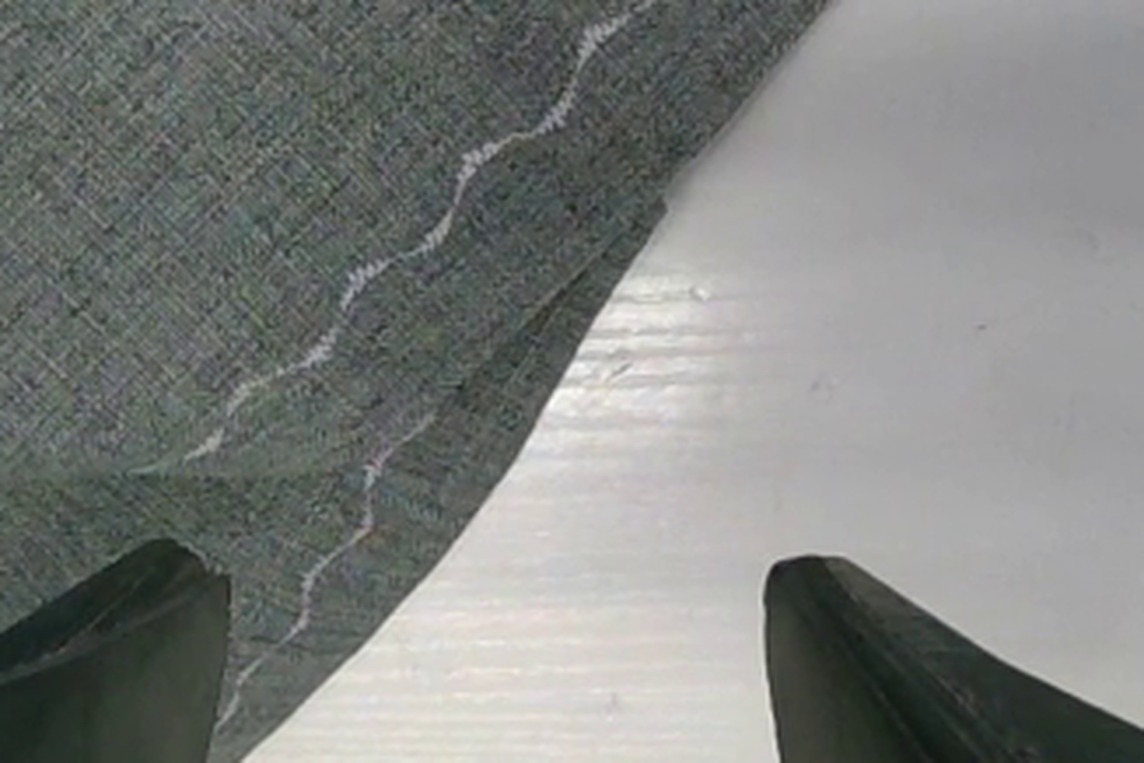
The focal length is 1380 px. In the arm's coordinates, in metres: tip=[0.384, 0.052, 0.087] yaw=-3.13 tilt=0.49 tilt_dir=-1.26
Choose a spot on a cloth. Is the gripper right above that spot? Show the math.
Cloth: at (68, 71)
Going straight down, the gripper lands at: (570, 342)
Error right in the picture ≈ -0.065 m
Error up in the picture ≈ 0.044 m
Picture right, in the arm's axes = (cos(yaw), sin(yaw)) = (cos(-3.13), sin(-3.13)) = (-1.000, -0.012)
Picture up, in the arm's axes = (-sin(yaw), cos(yaw)) = (0.012, -1.000)
Move = error right × picture right + error up × picture up = -0.065 × (-1.000, -0.012) + 0.044 × (0.012, -1.000) = (0.066, -0.043) m
Goal = tip + move = (0.384, 0.052) + (0.066, -0.043) = (0.450, 0.009) m
Distance to move = √(0.066² + (-0.043)²) = 0.079 m
Lined up (within 0.02 m)? 0.079 ≥ 0.02, so no
